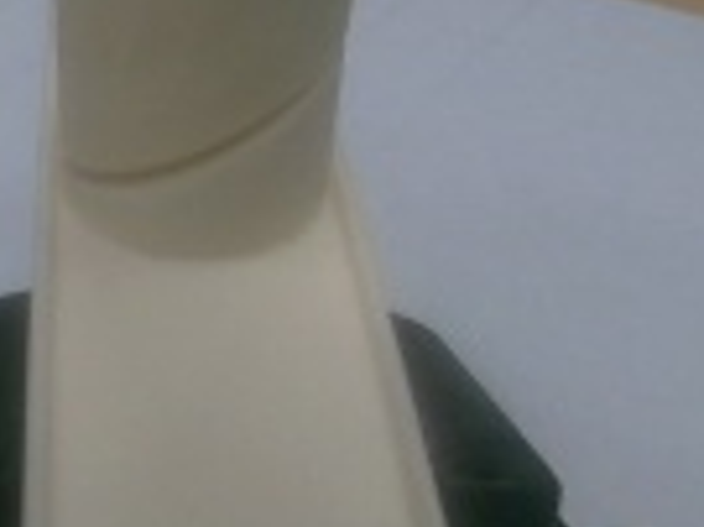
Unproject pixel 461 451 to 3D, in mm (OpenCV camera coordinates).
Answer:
(8, 14, 90)

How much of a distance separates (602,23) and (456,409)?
268mm

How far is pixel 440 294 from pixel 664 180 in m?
0.073

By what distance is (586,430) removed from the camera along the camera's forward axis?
211mm

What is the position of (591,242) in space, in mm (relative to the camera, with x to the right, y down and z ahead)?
(48, -4, 258)

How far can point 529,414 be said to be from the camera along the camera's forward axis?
0.694ft

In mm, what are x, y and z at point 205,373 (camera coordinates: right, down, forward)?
(-12, 9, 89)

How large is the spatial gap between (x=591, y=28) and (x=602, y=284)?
118 millimetres

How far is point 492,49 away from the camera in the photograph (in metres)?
0.325

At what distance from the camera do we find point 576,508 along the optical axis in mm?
196

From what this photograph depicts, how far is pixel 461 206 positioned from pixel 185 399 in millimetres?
181

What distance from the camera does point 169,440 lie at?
83 mm

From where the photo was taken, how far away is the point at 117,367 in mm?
88

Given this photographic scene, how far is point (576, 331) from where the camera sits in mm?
233

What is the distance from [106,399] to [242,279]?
18mm

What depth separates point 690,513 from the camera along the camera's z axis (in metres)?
0.199

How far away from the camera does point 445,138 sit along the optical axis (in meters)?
0.285

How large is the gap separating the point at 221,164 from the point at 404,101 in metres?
0.202
